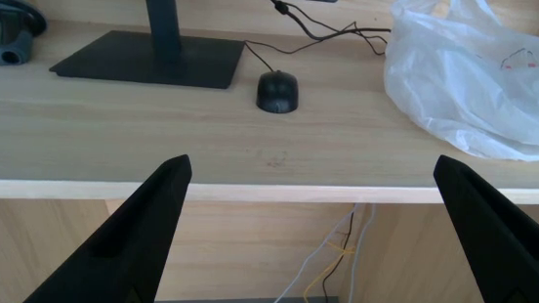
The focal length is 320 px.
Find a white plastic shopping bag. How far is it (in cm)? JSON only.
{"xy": [494, 87], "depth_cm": 31.3}
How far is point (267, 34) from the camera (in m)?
0.67
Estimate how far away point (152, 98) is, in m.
0.38
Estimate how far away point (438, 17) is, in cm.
50.6
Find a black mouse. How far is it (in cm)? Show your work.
Pixel: (277, 88)
Edges: (258, 91), (298, 91)
Size in the image = 298 − 258 = 40 px
True size ≈ 4.9 cm
Distance from the camera = focal length × true size / size in the image = 320 × 4.9 / 40 = 39.2 cm
